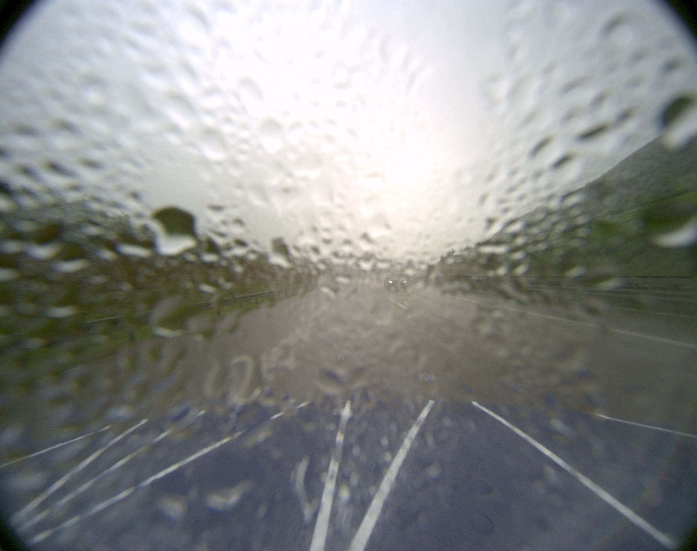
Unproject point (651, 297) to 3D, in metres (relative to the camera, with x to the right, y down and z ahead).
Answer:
(10.45, 0.68, 8.48)

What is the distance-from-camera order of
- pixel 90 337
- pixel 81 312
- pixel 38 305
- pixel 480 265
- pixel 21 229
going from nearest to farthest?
1. pixel 90 337
2. pixel 38 305
3. pixel 81 312
4. pixel 21 229
5. pixel 480 265

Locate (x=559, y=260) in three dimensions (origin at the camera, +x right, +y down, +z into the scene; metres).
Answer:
(35.38, -3.05, 41.25)

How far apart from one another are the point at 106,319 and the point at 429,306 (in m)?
13.5

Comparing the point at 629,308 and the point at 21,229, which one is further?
the point at 21,229

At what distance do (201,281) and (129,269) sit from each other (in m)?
4.30

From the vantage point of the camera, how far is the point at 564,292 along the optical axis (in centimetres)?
1198

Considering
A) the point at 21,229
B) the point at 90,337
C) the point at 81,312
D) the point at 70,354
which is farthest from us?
the point at 21,229

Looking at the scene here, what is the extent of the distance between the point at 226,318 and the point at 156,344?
12.0ft

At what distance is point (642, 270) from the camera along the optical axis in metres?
28.0

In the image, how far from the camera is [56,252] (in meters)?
11.4

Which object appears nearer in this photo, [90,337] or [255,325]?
[90,337]

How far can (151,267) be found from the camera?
15635 mm

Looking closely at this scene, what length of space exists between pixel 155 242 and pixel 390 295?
18.2 metres

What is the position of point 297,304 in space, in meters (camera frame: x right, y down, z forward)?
(-3.28, 1.61, 15.14)

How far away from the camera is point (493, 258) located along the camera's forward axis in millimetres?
65876

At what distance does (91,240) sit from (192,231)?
10.8 m

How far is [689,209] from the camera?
82.6 feet

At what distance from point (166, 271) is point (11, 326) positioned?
9.95 metres

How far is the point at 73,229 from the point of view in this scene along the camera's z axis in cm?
1189

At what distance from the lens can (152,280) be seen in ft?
46.0

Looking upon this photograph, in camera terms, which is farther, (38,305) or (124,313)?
(124,313)

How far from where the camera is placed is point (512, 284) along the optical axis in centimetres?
1758
